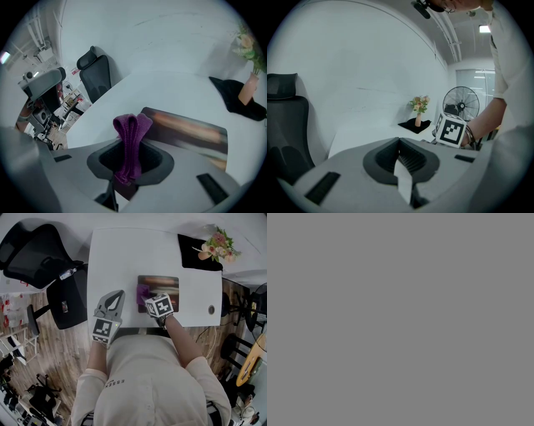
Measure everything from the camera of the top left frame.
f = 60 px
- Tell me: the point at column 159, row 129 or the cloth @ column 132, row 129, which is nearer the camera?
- The cloth @ column 132, row 129.
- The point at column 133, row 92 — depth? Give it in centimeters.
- 27.2 cm.
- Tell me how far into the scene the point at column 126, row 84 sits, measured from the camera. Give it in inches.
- 13.9 in.
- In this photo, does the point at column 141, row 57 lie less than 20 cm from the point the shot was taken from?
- No.
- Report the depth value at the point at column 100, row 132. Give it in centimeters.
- 17.2 cm.
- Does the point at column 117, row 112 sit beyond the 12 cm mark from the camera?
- Yes.
